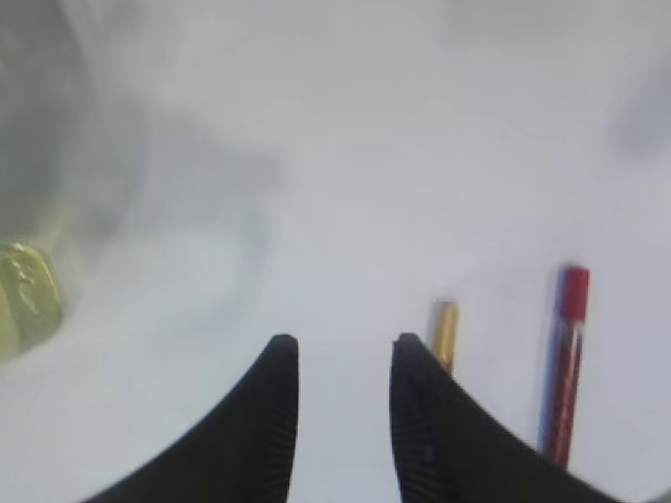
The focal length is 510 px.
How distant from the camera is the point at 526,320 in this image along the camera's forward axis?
1.016 ft

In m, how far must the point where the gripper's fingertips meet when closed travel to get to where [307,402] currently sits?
0.197

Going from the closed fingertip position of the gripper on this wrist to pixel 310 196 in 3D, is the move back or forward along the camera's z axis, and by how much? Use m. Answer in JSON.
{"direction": "forward", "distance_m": 0.176}

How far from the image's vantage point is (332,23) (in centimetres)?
29.3

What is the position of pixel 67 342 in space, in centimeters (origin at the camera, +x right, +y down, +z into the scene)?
(-15.2, 6.1, 29.4)

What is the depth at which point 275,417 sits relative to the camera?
86 mm

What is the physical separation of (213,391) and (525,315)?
0.189 metres

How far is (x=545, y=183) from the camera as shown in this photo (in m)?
0.304

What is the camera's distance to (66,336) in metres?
0.294

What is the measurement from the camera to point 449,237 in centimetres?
30.3

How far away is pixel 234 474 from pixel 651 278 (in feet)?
1.043

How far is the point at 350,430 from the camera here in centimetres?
30.7

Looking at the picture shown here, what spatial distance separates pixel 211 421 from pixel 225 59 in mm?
249

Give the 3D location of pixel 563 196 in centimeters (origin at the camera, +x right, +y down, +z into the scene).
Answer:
(13.4, -2.2, 30.5)

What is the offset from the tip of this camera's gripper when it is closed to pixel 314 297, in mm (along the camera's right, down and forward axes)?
(-15, 5, 180)

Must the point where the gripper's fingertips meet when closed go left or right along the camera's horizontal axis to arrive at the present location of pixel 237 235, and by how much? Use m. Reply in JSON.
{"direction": "left", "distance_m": 0.059}

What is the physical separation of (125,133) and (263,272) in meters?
0.109

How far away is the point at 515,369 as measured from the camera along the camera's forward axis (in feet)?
1.023

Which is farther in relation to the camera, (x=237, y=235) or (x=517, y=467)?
(x=237, y=235)

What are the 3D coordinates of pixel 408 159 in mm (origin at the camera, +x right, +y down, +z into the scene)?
(42, -43, 299)

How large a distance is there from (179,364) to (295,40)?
0.643 feet

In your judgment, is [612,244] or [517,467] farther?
[612,244]

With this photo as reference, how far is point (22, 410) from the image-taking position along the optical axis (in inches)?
11.60

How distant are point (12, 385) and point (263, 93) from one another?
0.217 meters

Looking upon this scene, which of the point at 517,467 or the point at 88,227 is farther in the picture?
the point at 88,227
